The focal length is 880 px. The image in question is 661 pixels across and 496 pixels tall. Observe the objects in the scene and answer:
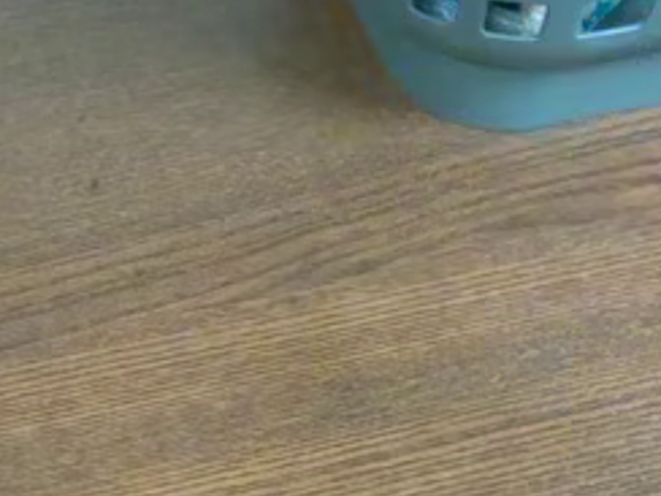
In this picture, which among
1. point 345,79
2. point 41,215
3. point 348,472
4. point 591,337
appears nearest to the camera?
point 348,472

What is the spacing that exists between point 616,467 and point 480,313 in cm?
5.7

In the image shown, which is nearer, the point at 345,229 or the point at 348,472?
the point at 348,472

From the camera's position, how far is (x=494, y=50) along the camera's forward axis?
306 mm

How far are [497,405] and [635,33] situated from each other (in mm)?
130

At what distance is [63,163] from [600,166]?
0.599 ft

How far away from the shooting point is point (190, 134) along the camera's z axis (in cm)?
32.1

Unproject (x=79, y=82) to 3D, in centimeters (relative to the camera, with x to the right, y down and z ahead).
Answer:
(-9.9, -6.6, 33.9)

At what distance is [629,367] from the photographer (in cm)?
26.4

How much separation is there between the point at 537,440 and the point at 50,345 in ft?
0.457

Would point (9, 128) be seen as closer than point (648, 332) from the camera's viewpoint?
No

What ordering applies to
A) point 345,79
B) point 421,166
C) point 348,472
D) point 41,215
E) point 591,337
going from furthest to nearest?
point 345,79, point 421,166, point 41,215, point 591,337, point 348,472

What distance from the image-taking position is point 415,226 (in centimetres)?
29.5

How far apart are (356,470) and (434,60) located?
0.504 feet

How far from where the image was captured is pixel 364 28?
1.205 ft

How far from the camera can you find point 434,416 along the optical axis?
0.248 metres

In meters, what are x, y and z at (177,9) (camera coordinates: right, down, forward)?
(-0.065, -0.101, 0.373)

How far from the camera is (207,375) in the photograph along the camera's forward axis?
252mm

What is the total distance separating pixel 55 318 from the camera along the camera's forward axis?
0.857 feet

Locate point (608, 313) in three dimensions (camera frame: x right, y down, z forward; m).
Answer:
(0.078, 0.019, 0.276)

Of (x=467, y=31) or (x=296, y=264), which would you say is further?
(x=467, y=31)

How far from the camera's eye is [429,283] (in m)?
0.280

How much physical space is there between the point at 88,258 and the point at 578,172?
6.48 inches
